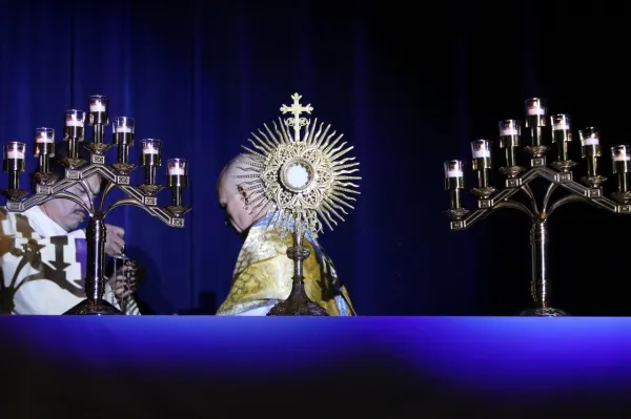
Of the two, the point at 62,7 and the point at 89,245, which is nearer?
the point at 89,245

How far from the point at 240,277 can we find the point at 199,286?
3.80ft

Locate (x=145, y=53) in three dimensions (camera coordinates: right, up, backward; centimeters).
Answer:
(-64, 59, -421)

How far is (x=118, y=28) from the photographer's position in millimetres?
4172

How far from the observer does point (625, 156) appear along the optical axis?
9.77ft

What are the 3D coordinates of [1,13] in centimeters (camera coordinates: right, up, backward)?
(-116, 72, -409)

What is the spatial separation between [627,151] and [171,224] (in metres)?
1.23

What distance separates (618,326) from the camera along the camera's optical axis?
1.60 meters

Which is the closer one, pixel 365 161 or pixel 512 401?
pixel 512 401

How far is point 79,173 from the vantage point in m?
2.97

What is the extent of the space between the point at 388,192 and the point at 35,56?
4.77 ft

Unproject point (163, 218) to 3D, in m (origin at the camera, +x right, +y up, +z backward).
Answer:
(-0.41, -0.03, -2.97)

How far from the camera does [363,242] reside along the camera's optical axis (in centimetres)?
436

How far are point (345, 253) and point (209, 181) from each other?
61cm

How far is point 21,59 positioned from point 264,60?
35.9 inches

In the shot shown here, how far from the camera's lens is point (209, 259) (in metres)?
4.31

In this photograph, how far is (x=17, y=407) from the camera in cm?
150

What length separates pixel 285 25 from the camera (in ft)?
14.2

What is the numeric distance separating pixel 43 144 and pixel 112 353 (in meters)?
1.52

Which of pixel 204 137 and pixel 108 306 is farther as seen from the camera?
pixel 204 137

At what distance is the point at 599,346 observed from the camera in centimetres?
156

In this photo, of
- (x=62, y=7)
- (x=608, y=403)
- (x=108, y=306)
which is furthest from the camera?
(x=62, y=7)

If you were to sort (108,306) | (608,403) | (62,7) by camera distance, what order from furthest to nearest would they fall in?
1. (62,7)
2. (108,306)
3. (608,403)
